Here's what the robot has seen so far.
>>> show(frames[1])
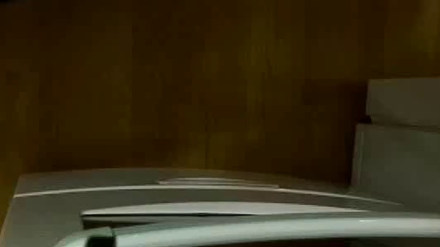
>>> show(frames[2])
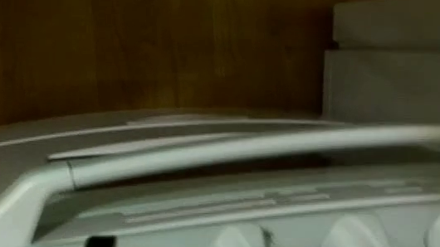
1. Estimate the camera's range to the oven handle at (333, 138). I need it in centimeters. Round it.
About 43 cm.
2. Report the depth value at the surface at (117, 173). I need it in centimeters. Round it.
About 40 cm.
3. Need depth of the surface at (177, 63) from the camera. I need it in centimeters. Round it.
About 115 cm.
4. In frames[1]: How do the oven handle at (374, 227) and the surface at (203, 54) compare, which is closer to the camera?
The oven handle at (374, 227).
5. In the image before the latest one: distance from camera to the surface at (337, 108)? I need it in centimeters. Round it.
About 122 cm.
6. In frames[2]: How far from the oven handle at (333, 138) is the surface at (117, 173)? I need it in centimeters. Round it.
About 15 cm.
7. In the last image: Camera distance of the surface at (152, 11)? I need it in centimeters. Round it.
About 113 cm.
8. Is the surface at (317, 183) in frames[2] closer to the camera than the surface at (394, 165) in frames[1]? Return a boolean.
True
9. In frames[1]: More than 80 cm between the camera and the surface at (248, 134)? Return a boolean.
True
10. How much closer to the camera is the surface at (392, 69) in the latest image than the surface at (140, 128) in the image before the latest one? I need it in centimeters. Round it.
16 cm.
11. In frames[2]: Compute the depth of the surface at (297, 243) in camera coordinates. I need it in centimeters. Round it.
About 35 cm.
